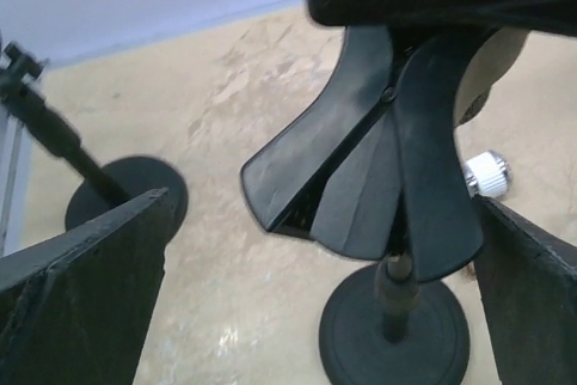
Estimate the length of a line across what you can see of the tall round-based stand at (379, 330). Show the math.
Actual size ≈ 10.8 cm
Edge pixels: (319, 330), (467, 330)
Size in pixels = 467 - 319 = 148 px
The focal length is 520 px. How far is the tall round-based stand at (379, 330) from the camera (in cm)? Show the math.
Distance = focal length * actual size / size in pixels = 520 * 10.8 / 148 = 37.9 cm
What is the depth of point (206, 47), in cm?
59.1
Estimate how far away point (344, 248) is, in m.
0.100
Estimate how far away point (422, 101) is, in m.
0.098
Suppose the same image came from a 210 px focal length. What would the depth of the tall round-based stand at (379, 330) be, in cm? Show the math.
Distance = focal length * actual size / size in pixels = 210 * 10.8 / 148 = 15.3 cm
